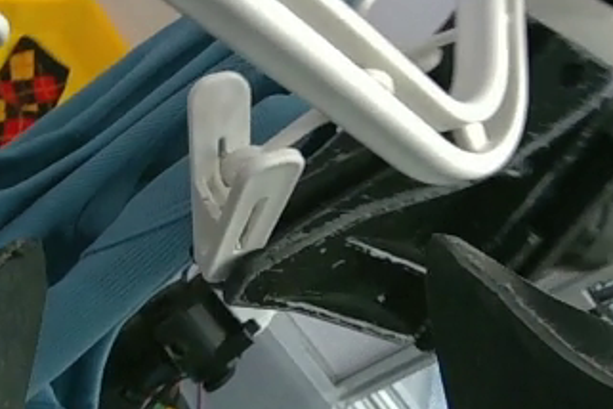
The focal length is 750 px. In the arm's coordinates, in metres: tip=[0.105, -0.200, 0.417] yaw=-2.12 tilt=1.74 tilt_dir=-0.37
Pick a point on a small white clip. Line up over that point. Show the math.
Small white clip: at (235, 178)
Where the gripper would land: below the picture
Gap right in the picture ≈ 0.000 m
Gap up in the picture ≈ 0.023 m
Picture right, in the arm's axes = (cos(yaw), sin(yaw)) = (cos(-2.12), sin(-2.12)) = (-0.522, -0.853)
Picture up, in the arm's axes = (-sin(yaw), cos(yaw)) = (0.853, -0.522)
Move = gap right × picture right + gap up × picture up = 0.000 × (-0.522, -0.853) + 0.023 × (0.853, -0.522) = (0.020, -0.012) m
Goal = tip + move = (0.105, -0.200) + (0.020, -0.012) = (0.125, -0.212) m
Distance to move = √(0.020² + (-0.012)²) = 0.023 m
Lined up to begin with (within 0.02 m)? 0.023 ≥ 0.02, so no
